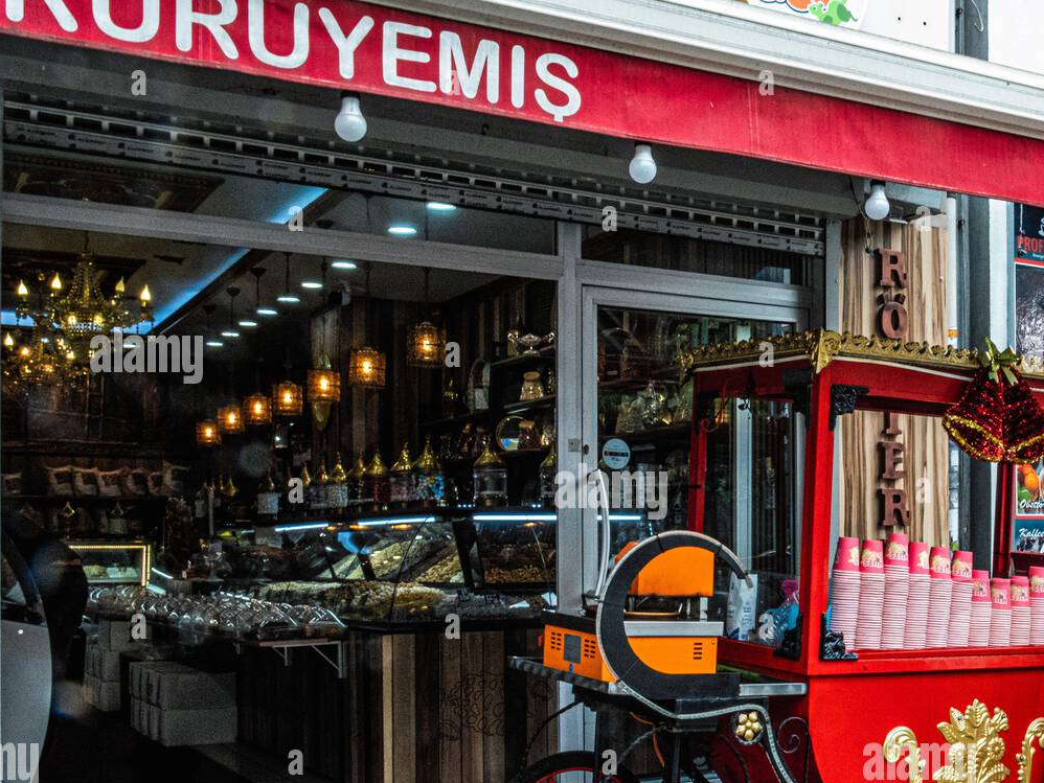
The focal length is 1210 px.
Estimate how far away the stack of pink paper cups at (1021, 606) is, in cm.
492.6
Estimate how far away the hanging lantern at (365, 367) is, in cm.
952.3
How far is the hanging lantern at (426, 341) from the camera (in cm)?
872.7
